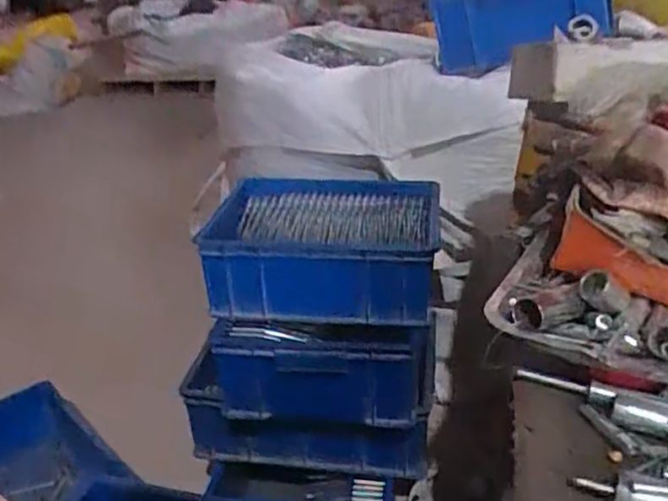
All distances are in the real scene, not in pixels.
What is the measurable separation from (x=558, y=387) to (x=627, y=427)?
0.199 feet

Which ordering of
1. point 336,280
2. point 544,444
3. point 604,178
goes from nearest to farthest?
point 544,444, point 604,178, point 336,280

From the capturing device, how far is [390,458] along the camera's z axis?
40.39 inches

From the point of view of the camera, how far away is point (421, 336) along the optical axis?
0.910 meters

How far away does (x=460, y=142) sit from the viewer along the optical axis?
106.8cm

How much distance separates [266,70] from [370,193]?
424 mm

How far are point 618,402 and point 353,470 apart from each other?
0.639 m

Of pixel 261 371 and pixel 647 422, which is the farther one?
pixel 261 371

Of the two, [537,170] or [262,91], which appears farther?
[262,91]

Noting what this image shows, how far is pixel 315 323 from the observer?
91.5 cm

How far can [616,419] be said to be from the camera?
1.664 ft

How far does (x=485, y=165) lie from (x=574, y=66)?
1.471 feet

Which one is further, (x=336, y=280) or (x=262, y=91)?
(x=262, y=91)

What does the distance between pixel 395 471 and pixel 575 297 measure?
0.609 m

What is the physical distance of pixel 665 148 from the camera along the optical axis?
0.548 meters

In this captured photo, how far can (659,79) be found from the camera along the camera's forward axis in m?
0.647

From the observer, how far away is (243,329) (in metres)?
0.945

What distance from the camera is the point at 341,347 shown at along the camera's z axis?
90.7cm

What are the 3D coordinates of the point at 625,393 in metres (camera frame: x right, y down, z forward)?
(0.233, 0.114, 0.525)

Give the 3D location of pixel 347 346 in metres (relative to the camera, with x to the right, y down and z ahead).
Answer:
(0.019, 0.133, 0.906)

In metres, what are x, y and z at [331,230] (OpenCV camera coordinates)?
(-0.005, -0.032, 1.052)

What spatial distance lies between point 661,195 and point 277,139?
868mm

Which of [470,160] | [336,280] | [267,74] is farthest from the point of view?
[267,74]
